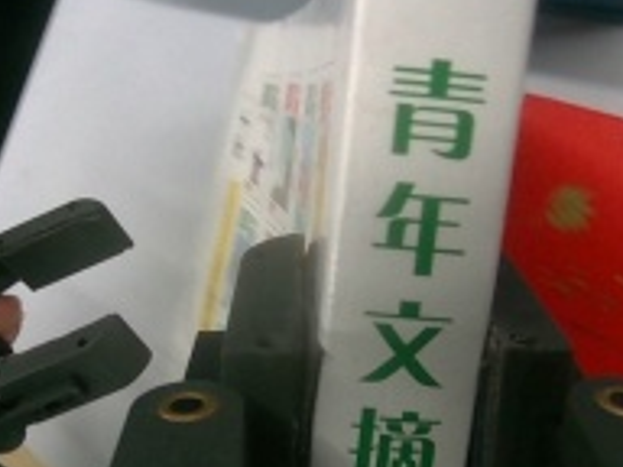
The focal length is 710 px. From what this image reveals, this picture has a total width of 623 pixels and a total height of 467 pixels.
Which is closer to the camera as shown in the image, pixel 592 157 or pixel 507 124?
pixel 507 124

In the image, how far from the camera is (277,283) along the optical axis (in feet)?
0.295

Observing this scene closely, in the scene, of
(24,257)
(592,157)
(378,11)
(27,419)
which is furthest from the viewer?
(24,257)

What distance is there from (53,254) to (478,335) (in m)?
0.192

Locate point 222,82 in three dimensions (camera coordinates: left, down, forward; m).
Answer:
(0.040, -0.068, 0.319)

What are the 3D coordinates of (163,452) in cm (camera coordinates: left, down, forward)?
(1.3, 2.0, 6.3)

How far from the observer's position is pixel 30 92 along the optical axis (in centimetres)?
42.1

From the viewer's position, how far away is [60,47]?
41.3 cm

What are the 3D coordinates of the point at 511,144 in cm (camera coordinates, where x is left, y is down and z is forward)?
(-2.1, -0.9, 7.4)

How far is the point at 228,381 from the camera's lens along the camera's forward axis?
7.5 centimetres

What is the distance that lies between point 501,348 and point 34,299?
1.138ft

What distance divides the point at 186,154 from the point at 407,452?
26.1 cm

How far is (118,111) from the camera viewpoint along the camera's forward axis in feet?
1.194

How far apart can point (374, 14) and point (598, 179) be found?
111mm

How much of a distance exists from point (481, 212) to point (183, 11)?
11.94 inches

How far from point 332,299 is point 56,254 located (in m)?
0.184

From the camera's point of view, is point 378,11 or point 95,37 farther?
point 95,37

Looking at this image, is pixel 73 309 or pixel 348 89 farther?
pixel 73 309

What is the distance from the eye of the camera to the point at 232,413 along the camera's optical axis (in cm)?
6.9

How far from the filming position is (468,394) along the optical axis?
0.258ft

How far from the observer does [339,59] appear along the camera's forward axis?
0.078 meters

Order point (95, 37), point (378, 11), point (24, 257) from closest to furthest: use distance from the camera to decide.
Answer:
point (378, 11) → point (24, 257) → point (95, 37)

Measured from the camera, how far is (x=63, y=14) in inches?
16.41
